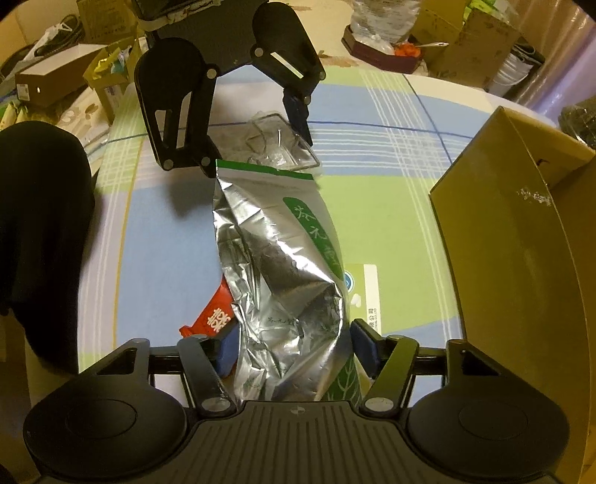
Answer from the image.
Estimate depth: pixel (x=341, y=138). 9.3 inches
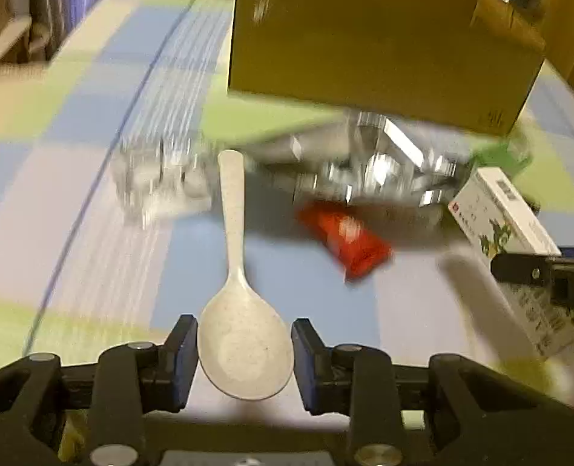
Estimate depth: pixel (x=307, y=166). 11.9 inches
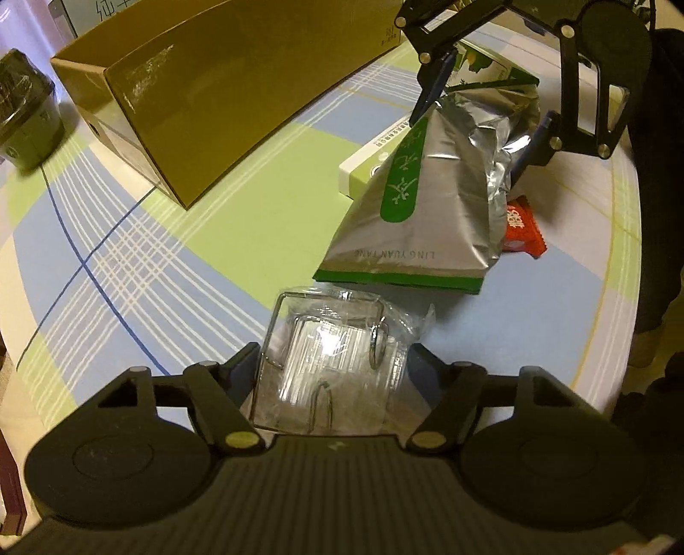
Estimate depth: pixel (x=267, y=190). 8.8 inches
